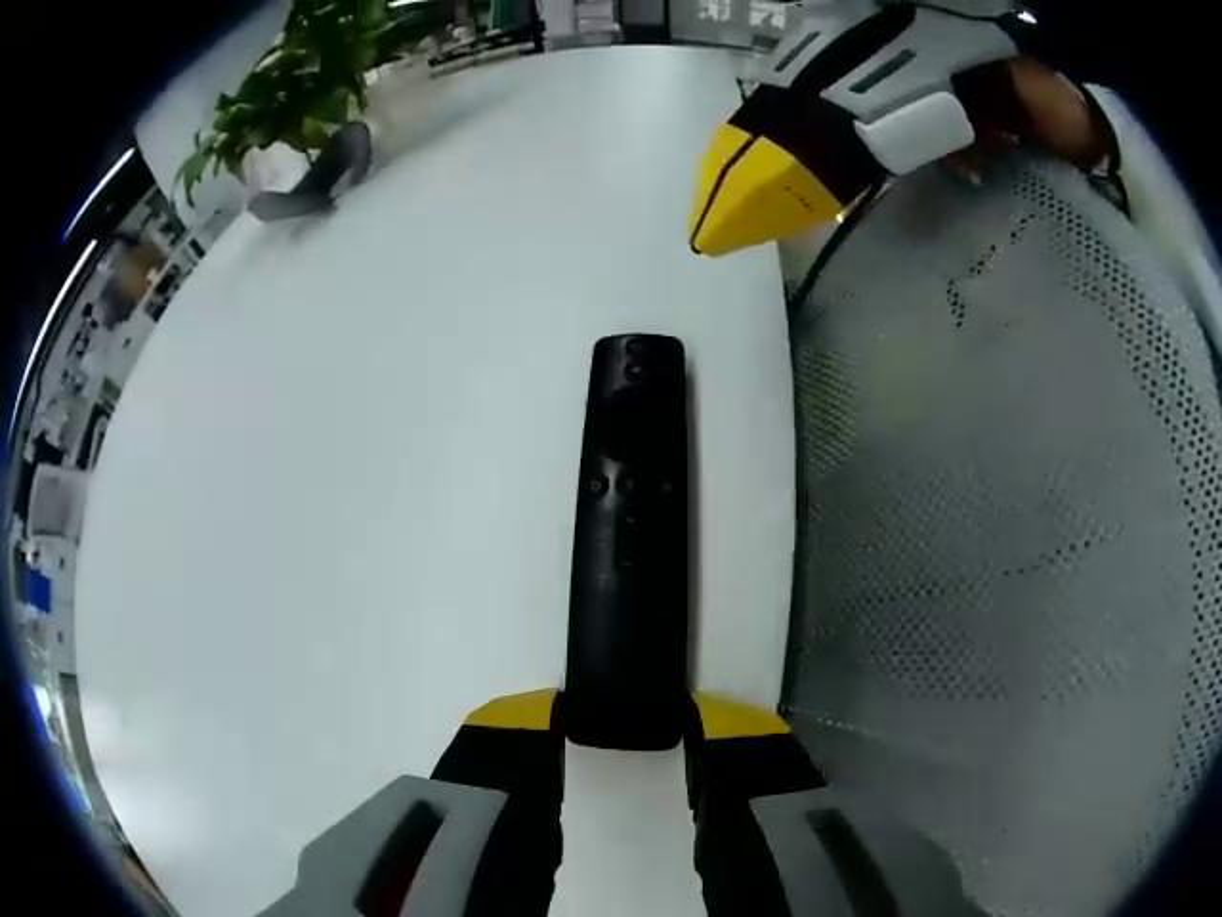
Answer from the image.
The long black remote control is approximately 3.4 cm in width.
